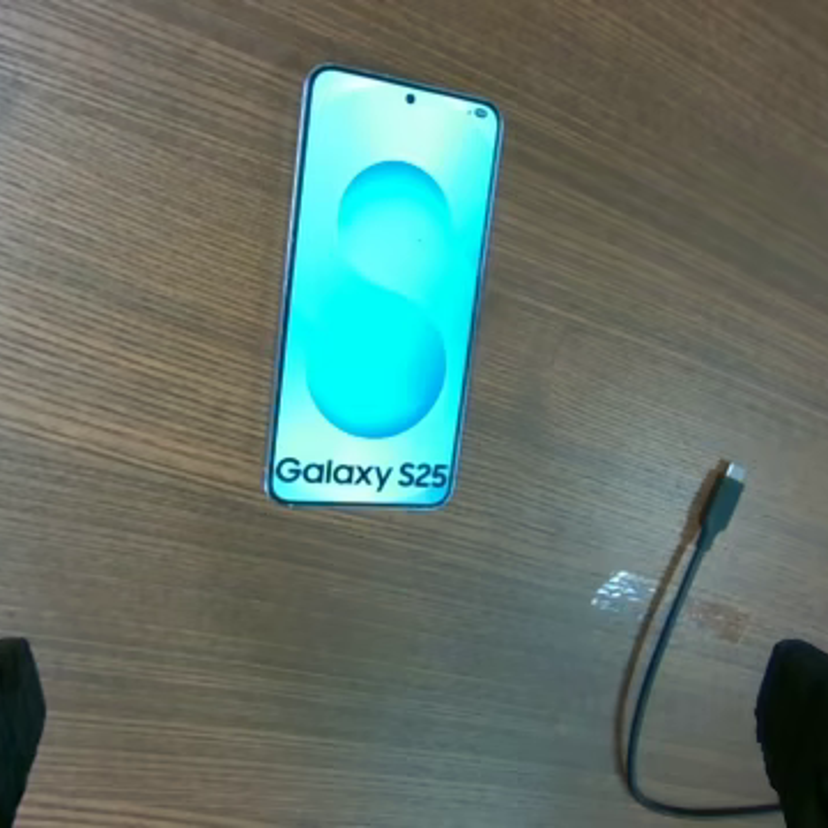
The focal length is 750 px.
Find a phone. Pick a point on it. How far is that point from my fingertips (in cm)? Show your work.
Where the fingertips would meet: pixel (400, 680), depth ≈ 9.5 cm
Phone: pixel (399, 139), depth ≈ 25.1 cm
Forward = object depth - fingertip depth = 25.1 - 9.5 = 15.6 cm
Right of the fingertips ≈ -0.2 cm
Down from the fingertips ≈ -12.7 cm
Total distance = sqrt(forward^2 + right^2 + down^2) = sqrt(15.6^2 + (-0.2)^2 + (-12.7)^2) = 20.1 cm
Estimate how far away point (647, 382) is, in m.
0.31
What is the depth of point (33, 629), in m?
0.24
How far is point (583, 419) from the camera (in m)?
0.30
